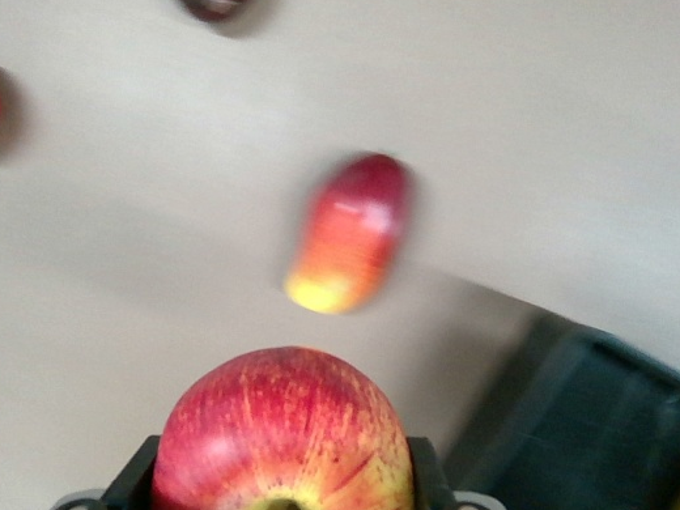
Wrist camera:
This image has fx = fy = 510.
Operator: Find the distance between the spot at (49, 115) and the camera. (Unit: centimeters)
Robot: 41 centimeters
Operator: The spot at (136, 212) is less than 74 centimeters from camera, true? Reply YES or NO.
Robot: YES
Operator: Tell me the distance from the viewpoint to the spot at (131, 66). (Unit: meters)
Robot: 0.40 meters
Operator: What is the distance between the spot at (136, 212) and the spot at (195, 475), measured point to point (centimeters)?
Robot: 33 centimeters
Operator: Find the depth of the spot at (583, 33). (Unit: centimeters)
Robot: 36 centimeters
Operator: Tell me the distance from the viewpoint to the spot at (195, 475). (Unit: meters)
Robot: 0.12 meters
